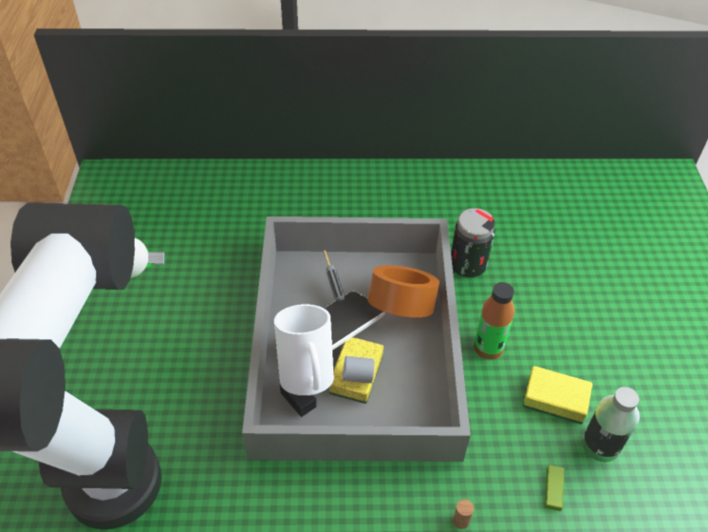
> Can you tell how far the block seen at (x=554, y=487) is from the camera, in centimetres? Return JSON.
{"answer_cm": 101.2}
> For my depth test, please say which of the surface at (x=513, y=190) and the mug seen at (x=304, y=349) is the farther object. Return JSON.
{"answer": "surface at (x=513, y=190)"}
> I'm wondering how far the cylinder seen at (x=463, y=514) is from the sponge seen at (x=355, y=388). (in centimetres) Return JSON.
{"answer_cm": 23.5}
